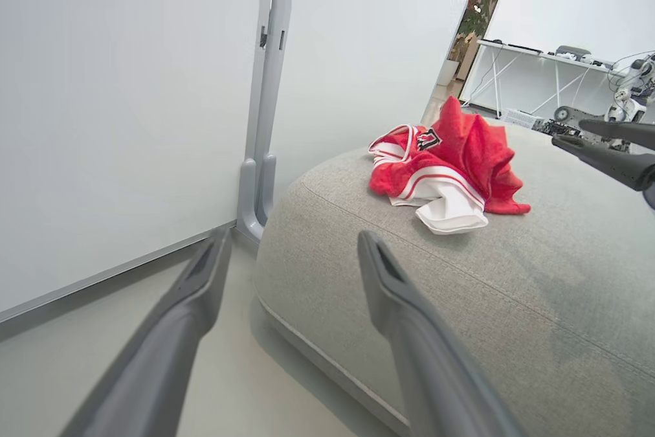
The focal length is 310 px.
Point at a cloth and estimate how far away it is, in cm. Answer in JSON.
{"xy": [441, 172], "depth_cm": 34.7}
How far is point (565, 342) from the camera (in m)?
0.28
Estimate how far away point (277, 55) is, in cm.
64.3
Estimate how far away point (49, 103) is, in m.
0.39
